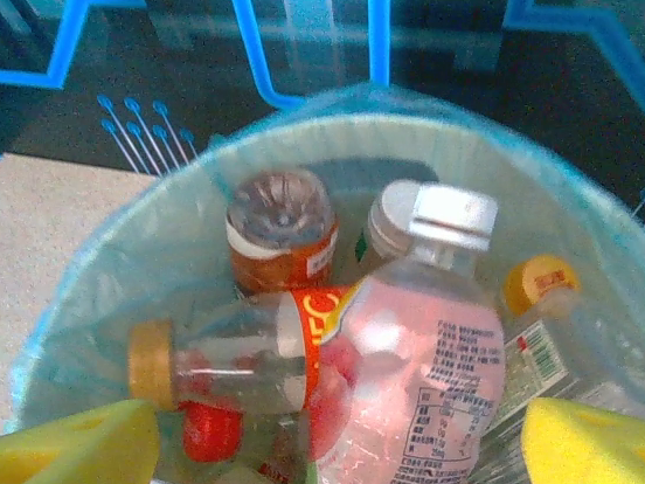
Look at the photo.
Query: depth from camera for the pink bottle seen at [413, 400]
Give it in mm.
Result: Looks like 143 mm.
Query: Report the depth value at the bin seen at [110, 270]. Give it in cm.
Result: About 21.0 cm from the camera.
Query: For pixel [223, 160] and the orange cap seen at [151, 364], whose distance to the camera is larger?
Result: I'd go with pixel [223, 160].
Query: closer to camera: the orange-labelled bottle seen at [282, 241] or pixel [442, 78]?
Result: Going with the orange-labelled bottle seen at [282, 241].
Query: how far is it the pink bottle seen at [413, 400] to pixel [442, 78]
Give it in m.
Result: Close to 0.324 m.
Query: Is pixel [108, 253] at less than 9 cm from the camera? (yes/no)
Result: No.
